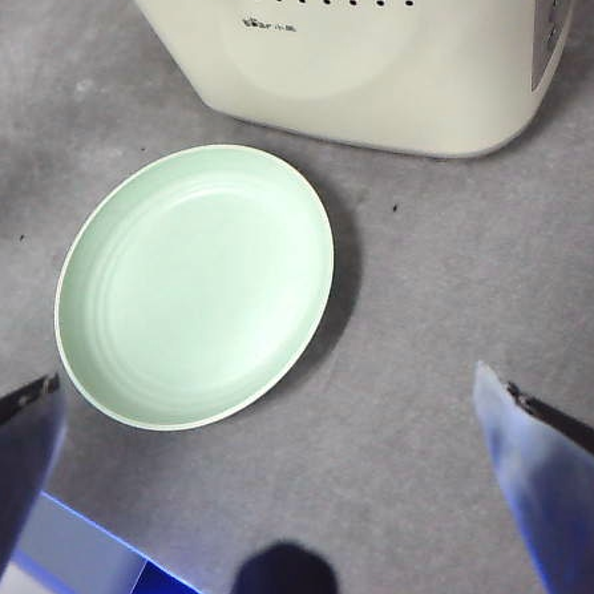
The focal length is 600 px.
The gap between the jaw tips and the plate located at (194, 285) is about 0.284 m.
